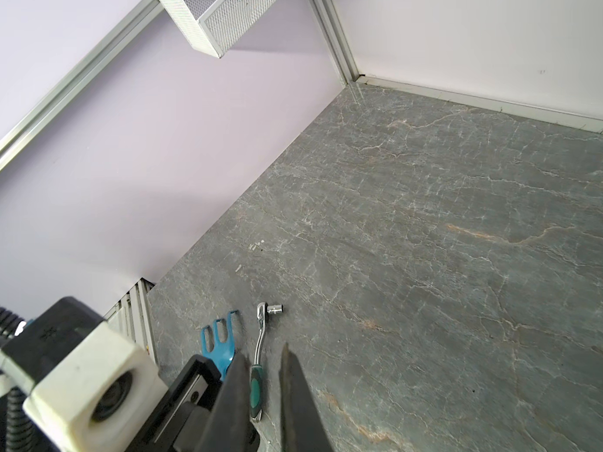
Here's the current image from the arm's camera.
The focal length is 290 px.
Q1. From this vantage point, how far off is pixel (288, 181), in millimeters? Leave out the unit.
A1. 641

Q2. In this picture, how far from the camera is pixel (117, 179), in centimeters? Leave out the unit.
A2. 56

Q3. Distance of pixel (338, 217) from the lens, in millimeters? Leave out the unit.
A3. 530

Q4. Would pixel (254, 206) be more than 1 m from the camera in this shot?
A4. No.

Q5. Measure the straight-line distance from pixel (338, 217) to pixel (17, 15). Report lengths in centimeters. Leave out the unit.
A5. 60

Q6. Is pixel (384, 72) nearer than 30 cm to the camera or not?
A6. No.

